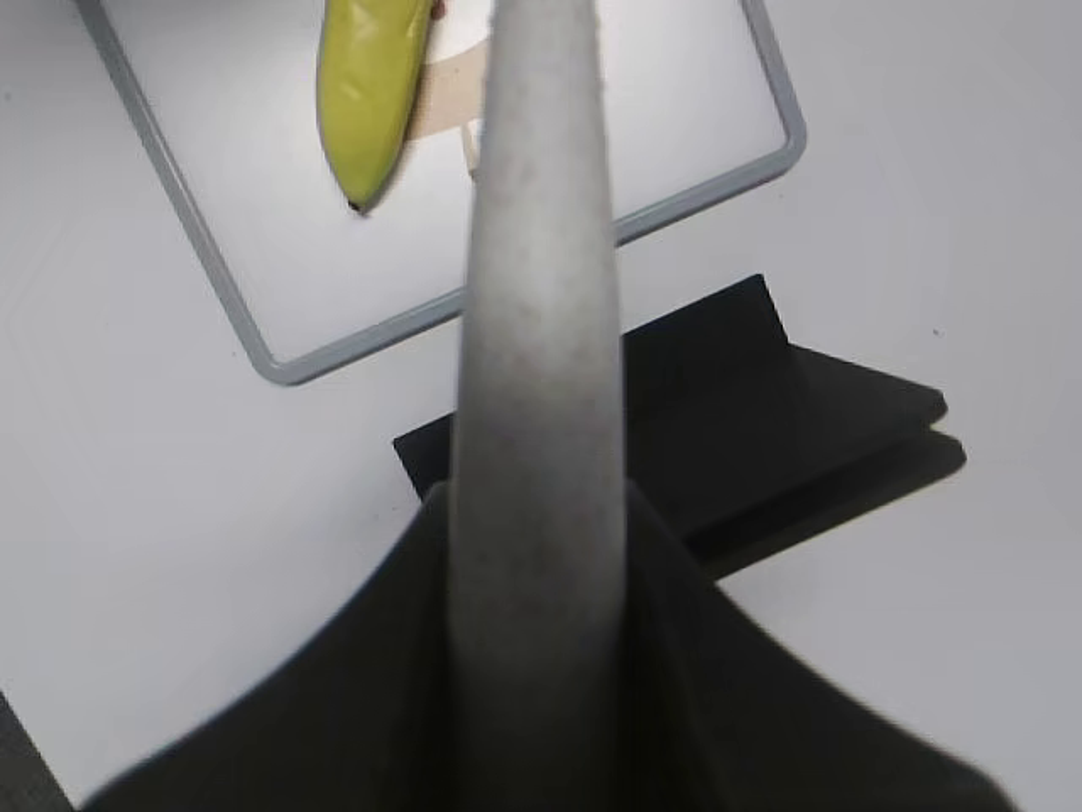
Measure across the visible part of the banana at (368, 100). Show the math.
True span ≈ 3.0 cm
Edges: (318, 94), (412, 107)
Apparent span = √((412 − 318)² + (107 − 94)²) = 95 px
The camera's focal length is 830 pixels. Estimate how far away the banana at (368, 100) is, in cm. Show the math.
Distance from the camera = focal length × true span / apparent span = 830 × 3.0 / 95 = 26.2 cm
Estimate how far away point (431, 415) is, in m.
0.32
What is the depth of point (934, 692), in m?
0.35
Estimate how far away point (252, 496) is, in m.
0.33
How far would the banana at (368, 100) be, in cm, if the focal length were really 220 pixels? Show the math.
Distance from the camera = focal length × true span / apparent span = 220 × 3.0 / 95 = 6.9 cm
